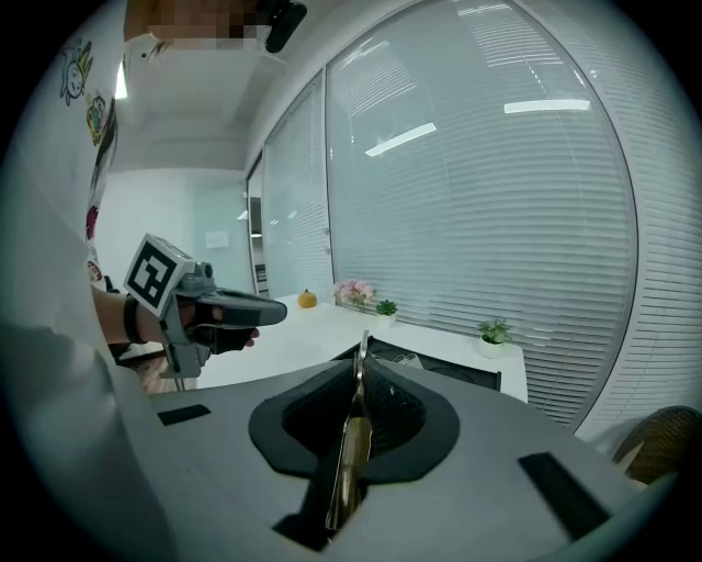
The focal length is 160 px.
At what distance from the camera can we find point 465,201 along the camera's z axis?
0.38 metres

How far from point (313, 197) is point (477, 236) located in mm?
824

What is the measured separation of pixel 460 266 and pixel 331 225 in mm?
593

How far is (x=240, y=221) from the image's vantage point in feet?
7.33

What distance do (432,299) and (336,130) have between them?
2.974 feet

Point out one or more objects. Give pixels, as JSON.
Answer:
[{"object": "container", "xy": [439, 370]}]

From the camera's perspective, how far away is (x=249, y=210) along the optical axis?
2301 millimetres

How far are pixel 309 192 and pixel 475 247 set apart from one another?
88.0 centimetres

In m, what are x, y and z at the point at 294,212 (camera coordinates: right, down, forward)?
(-0.407, -0.448, 1.050)

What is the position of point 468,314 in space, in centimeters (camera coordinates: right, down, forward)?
(32.8, 10.4, 41.3)

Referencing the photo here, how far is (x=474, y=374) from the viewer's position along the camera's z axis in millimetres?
193

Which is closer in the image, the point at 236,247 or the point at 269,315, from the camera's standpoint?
the point at 269,315

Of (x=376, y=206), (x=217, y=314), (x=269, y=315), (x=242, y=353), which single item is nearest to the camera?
(x=217, y=314)

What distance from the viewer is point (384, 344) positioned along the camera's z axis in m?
0.31

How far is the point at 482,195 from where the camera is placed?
344 mm

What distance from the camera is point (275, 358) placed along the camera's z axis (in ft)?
1.30

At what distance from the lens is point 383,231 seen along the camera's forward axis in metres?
0.59

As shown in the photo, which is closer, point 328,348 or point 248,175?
point 328,348
